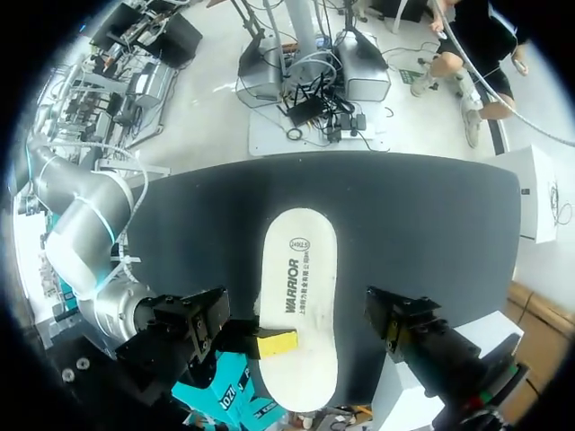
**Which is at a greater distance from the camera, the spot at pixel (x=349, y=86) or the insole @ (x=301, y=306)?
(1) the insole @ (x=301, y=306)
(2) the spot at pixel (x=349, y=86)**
(2)

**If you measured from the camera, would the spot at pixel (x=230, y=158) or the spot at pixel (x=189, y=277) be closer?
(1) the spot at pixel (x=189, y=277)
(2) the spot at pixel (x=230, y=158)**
(1)

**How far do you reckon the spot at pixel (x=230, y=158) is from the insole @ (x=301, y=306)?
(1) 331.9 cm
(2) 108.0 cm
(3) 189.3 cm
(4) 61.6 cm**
(2)

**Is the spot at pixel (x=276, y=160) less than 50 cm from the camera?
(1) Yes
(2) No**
(1)

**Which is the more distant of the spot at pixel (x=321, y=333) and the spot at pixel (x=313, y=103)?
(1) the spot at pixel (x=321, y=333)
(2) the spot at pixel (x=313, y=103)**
(2)

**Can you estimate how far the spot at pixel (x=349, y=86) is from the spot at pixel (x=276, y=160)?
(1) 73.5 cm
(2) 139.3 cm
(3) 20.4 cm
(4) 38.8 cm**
(1)

